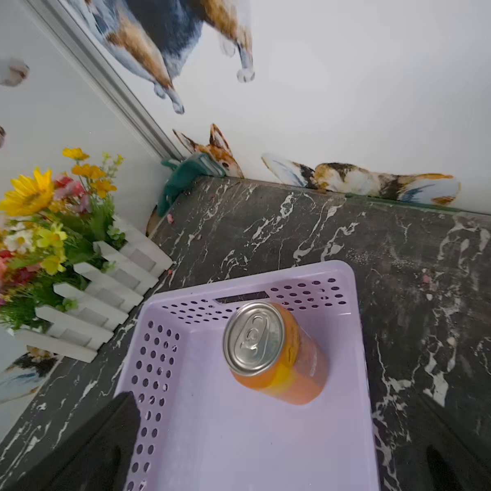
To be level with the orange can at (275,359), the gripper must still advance 9 centimetres.
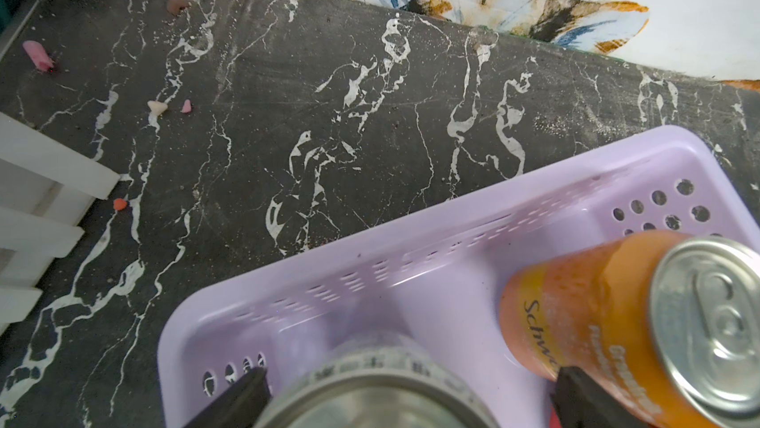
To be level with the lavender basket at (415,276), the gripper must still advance 10 centimetres.
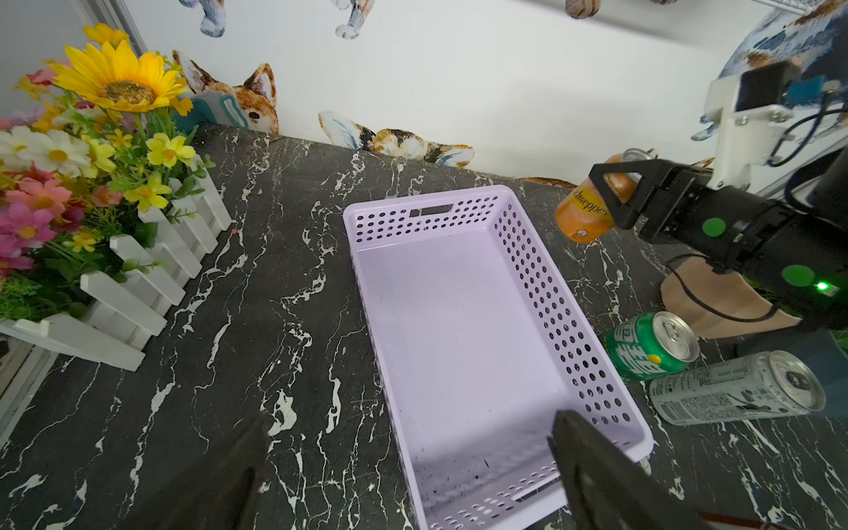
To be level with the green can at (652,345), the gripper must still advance 19 centimetres.
